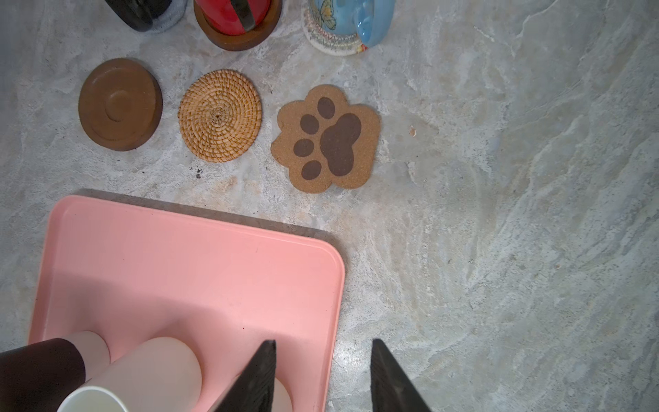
What depth does the camera see the surface at (435, 88) at? -> ~261mm
Which one is farther, camera-wise: the surface at (122, 366) or the surface at (172, 167)? -> The surface at (172, 167)
Estimate the camera's range to the surface at (81, 103). -> ~300mm
camera to the surface at (194, 376) distance pls -> ~261mm
From where this photo was taken, how far away is the surface at (293, 131)? -> ~272mm
Checking: how far is the surface at (470, 118) from my camera right now? -> ~256mm
